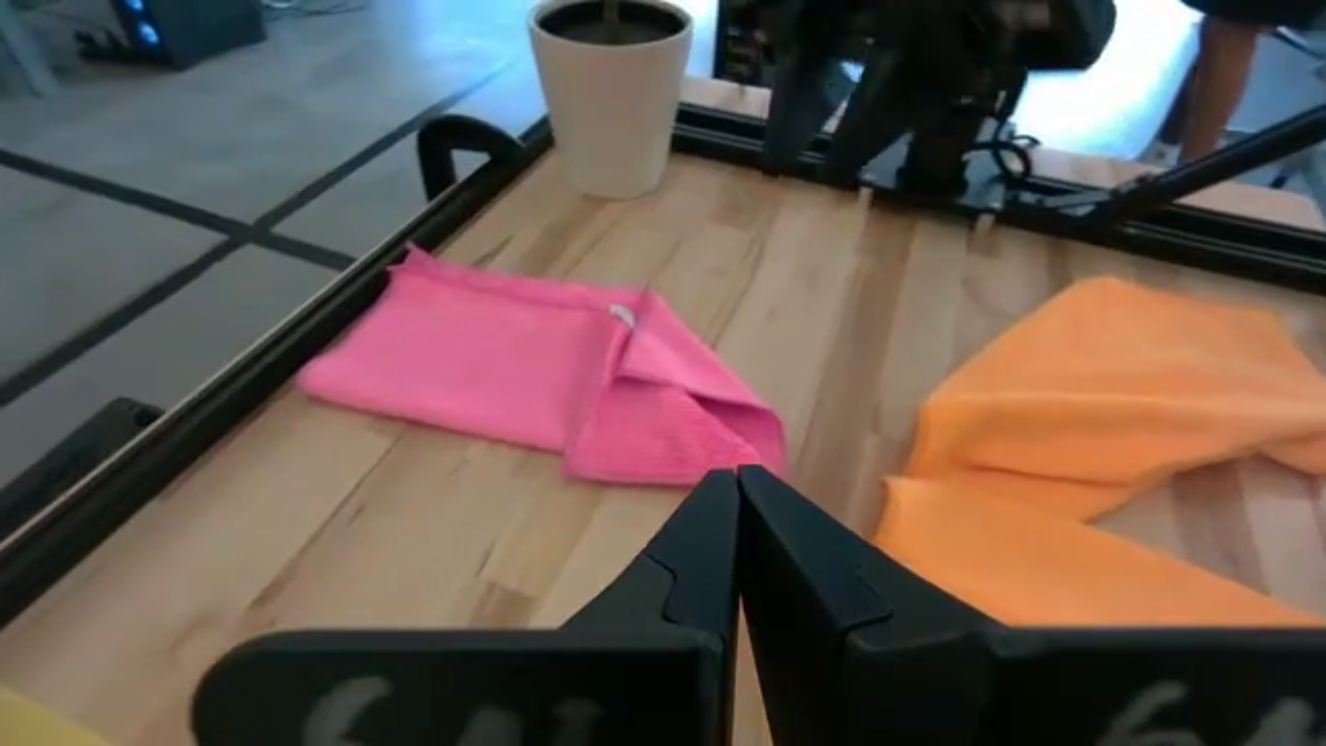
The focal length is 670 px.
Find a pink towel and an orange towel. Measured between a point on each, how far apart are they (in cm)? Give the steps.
Pink towel: pixel (554, 365), depth ≈ 44.6 cm
Orange towel: pixel (1016, 446), depth ≈ 38.7 cm
Difference across the image ≈ 28.2 cm
Depth difference = 44.6 − 38.7 = 5.9 cm
Straight-line distance = √(difference across the image² + depth difference²) = √(28.2² + 5.9²) = 28.8 cm
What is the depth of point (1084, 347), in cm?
48.1
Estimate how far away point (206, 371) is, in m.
1.585
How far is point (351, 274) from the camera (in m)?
0.484
